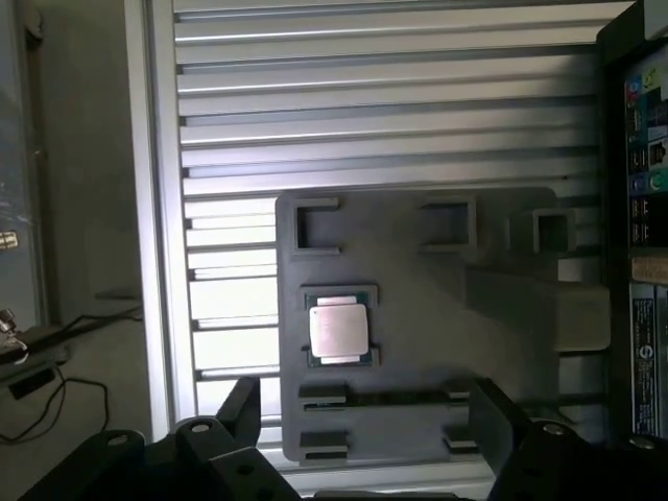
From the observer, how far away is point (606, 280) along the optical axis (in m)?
0.308

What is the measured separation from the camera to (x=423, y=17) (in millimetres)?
310

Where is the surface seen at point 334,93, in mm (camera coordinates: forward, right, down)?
(310, 1, -122)

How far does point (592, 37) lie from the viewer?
307 mm

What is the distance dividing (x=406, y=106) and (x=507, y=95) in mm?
78

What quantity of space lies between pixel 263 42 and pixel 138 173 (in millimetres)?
137

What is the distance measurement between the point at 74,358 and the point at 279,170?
1108 mm

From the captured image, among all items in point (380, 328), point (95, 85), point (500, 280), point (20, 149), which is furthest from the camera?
point (95, 85)

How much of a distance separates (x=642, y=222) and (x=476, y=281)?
0.121m

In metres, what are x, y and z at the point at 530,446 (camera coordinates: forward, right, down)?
(0.091, 0.044, 0.043)

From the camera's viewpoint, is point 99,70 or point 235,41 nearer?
point 235,41

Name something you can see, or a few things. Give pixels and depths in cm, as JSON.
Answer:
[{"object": "ribbed table", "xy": [365, 63], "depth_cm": 31.0}, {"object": "cpu", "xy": [336, 332], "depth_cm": 29.1}, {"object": "grey fixture tray", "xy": [438, 314], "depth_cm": 30.8}]

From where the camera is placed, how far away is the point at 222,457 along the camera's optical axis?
3.27 inches

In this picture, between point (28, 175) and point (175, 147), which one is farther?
point (28, 175)

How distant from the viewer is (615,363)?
0.992ft

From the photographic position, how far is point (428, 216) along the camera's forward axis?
0.305 m

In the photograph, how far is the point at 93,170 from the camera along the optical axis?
110.0 centimetres

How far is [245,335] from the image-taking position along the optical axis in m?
0.313
